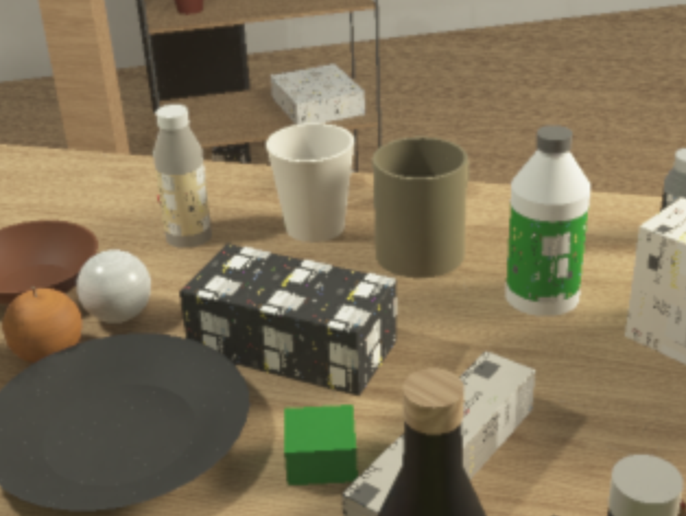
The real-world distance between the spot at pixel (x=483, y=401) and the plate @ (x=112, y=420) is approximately 30 centimetres.
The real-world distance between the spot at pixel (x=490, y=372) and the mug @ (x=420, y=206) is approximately 21 centimetres.
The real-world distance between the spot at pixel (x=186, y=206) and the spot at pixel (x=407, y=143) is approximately 23 centimetres.
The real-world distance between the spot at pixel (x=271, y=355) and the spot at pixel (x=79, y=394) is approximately 16 centimetres.
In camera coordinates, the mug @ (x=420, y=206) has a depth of 98 centimetres.
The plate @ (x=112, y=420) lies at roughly 85 centimetres from the camera.
